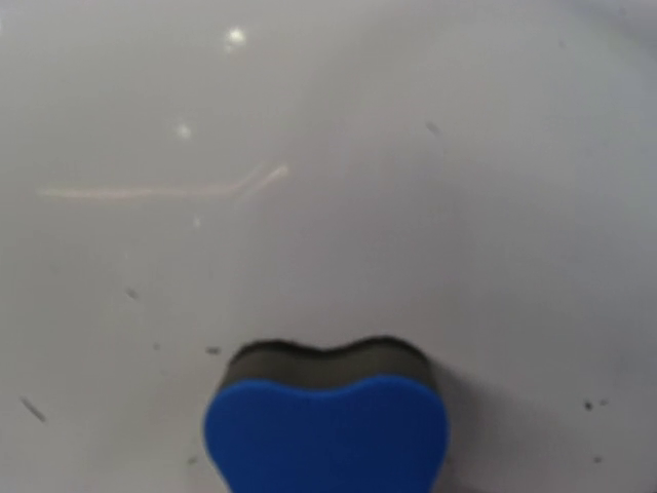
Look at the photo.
- How far off is the spot at (395, 326) from whoever took this picture? Use centimetres.
- 10.0 centimetres
- What is the true 3D distance from the spot at (274, 367) to the spot at (268, 419)? Use centimetres.
- 1.0 centimetres
- What's the spatial distance between the spot at (366, 402) and the spot at (310, 405)? Use centimetres.
- 0.8 centimetres
- the spot at (366, 402) further than 4 centimetres from cam
- yes
- How much distance separates the camera from the spot at (310, 405)? Use centimetres.
- 7.6 centimetres
